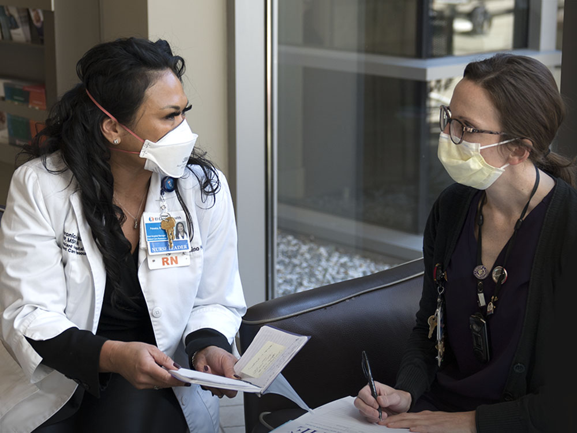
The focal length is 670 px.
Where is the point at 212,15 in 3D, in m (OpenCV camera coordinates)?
(-0.34, -0.88, 2.97)

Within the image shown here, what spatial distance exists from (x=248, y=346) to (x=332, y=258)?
6.79 feet

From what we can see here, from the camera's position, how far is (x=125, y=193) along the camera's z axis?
1923 mm

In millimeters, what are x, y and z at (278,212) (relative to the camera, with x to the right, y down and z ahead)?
(-53, -20, 3566)

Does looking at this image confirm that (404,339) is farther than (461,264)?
Yes

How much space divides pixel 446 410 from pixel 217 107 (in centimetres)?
182

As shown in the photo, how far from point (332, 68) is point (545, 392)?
314cm

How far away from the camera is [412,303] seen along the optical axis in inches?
82.4

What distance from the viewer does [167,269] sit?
1829 millimetres

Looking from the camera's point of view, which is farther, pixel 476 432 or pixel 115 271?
pixel 115 271

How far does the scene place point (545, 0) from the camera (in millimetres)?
2914

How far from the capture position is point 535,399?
1450 mm

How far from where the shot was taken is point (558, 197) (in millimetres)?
1549

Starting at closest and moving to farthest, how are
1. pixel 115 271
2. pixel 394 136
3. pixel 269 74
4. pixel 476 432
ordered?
pixel 476 432 → pixel 115 271 → pixel 269 74 → pixel 394 136

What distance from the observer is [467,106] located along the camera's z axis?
1584mm

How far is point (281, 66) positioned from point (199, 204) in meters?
1.66

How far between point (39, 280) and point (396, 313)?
3.38 ft

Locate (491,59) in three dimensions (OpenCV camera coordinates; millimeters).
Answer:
(484, -373, 1602)

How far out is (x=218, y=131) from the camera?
3.08 metres

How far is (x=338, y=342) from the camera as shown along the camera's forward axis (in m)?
1.95

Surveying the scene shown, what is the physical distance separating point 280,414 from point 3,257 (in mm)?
843

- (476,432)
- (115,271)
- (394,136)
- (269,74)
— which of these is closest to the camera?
(476,432)

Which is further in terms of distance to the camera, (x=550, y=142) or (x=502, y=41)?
(x=502, y=41)
